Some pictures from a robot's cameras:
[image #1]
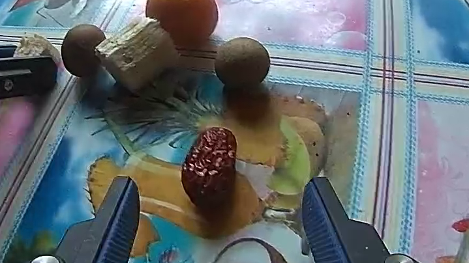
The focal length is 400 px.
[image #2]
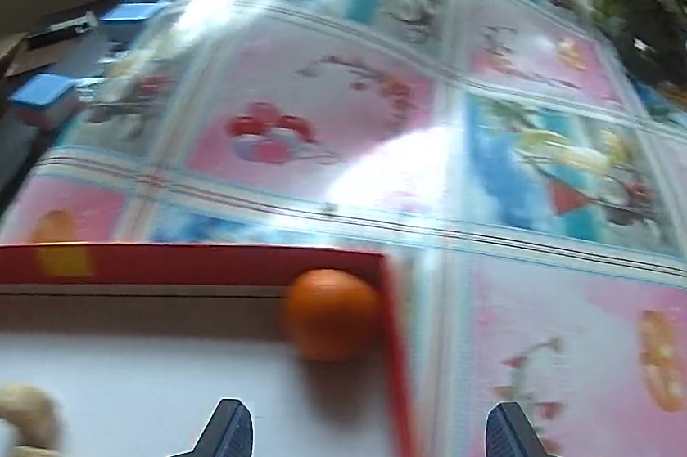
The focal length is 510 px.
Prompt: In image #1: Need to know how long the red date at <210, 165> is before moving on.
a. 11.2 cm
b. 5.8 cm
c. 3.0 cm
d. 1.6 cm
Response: c. 3.0 cm

